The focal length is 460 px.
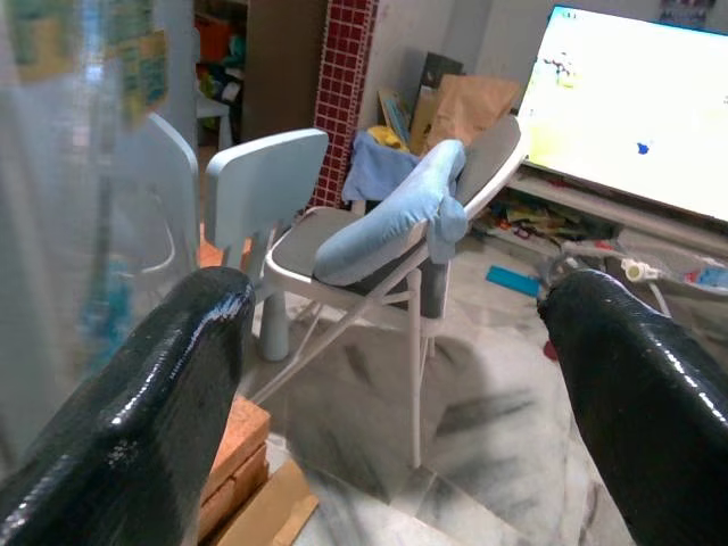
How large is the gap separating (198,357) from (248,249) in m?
0.914

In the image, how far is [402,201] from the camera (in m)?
0.767

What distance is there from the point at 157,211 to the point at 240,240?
0.333m

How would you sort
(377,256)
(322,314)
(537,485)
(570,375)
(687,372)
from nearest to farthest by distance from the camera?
(687,372)
(570,375)
(377,256)
(537,485)
(322,314)

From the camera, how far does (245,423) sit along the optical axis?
83.4 cm

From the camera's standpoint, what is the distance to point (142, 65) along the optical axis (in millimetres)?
473

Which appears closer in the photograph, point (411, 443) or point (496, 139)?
point (496, 139)

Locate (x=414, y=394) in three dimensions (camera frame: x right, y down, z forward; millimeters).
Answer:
(101, 257, 933)

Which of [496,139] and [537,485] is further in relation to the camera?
[537,485]

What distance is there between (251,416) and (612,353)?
853mm

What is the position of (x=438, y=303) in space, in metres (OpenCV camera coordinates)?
(0.148, 0.071, 0.921)

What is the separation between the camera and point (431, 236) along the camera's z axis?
754 millimetres

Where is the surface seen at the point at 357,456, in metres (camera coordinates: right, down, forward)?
(-0.016, 0.425, 1.030)

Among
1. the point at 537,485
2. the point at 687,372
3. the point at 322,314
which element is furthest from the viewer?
the point at 322,314

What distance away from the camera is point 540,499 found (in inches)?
40.36

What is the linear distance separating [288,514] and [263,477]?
3.45 inches

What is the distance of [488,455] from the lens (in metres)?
1.101

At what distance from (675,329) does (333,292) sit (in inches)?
32.06

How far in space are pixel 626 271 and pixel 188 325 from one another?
172.0 cm

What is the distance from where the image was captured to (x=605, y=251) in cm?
163.8

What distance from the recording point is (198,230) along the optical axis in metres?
0.653

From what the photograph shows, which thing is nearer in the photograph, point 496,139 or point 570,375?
point 570,375

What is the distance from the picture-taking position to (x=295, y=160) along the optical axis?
944mm
